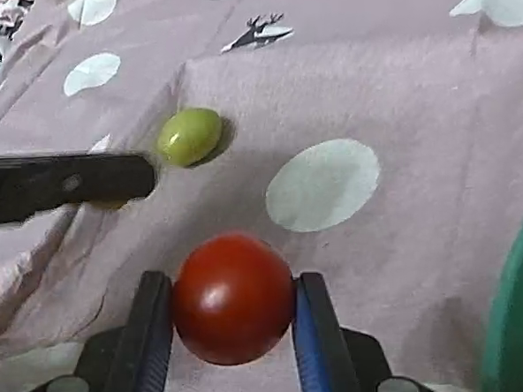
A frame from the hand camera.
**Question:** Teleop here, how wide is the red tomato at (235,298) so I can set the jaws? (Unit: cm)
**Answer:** 2.6 centimeters or so.

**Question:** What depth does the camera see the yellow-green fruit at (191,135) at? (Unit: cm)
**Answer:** 36.5 centimeters from the camera.

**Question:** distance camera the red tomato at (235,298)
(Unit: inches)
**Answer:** Around 4.3 inches.

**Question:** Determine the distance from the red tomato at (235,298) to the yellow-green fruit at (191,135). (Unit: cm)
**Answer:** I'd say 26.2 centimeters.

